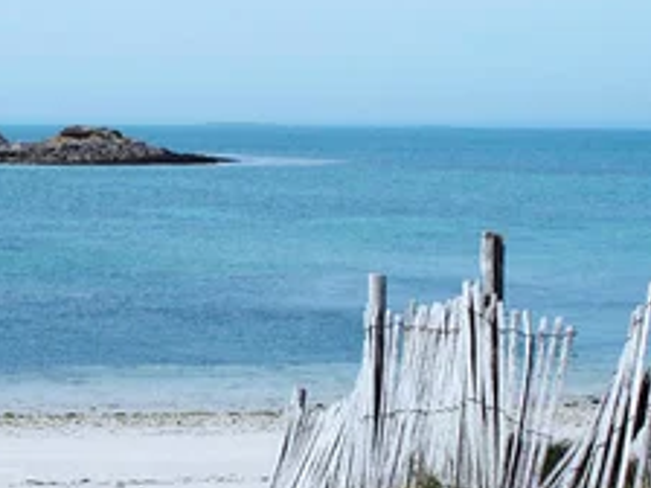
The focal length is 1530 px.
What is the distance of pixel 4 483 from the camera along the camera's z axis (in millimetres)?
17496

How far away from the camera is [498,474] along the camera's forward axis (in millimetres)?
8754

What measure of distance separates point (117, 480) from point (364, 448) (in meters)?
7.62

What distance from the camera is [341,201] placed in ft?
260

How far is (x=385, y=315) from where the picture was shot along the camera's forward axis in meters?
11.0

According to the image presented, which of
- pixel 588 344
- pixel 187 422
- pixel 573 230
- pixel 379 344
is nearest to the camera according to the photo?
pixel 379 344

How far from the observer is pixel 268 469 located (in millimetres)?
19151

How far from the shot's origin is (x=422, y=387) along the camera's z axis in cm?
1002

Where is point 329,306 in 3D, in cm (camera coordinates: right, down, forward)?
(9, 153, 3759)

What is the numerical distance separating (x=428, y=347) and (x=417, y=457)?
0.74m

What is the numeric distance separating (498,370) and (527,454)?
594mm

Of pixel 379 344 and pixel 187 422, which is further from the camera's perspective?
pixel 187 422

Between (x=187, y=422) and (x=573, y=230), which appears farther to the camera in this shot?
(x=573, y=230)

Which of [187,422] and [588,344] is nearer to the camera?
[187,422]

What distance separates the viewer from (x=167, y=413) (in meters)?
23.9

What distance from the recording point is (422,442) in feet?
32.7

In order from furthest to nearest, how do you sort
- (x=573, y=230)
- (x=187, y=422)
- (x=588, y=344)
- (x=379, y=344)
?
1. (x=573, y=230)
2. (x=588, y=344)
3. (x=187, y=422)
4. (x=379, y=344)

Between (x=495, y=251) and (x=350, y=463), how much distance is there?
6.98ft

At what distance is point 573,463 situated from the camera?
8.03 m

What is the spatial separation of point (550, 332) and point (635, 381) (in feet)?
2.88

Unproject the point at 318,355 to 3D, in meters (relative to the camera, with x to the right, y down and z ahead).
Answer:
(-0.15, 2.20, 30.20)

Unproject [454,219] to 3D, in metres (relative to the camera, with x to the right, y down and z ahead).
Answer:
(5.70, -1.09, 69.52)

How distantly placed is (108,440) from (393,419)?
11.0m
